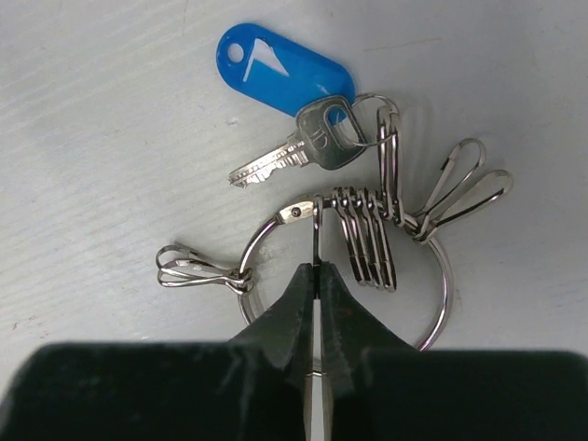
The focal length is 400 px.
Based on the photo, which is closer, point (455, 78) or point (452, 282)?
point (455, 78)

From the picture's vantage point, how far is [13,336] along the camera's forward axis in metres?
0.203

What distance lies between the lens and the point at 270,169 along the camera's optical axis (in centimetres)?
14.7

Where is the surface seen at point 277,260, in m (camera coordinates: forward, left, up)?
(0.163, 0.006, -0.016)

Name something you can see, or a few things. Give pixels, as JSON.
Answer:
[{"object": "keyring", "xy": [444, 277]}]

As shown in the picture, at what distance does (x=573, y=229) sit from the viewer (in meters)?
0.137

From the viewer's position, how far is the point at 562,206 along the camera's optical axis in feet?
0.443

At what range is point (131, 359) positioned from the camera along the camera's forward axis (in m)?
0.034

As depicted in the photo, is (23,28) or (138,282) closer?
(23,28)

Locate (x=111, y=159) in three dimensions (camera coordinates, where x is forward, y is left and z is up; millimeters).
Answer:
(161, 71, 24)

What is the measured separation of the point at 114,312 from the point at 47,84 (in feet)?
0.321

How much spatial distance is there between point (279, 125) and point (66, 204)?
0.096 meters

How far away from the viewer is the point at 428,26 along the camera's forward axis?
12.5 centimetres

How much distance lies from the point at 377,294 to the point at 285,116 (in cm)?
7.8

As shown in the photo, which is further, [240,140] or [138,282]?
[138,282]

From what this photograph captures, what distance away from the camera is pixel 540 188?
0.134 meters

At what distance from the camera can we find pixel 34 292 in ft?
0.626

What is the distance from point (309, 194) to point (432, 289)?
6.1 centimetres
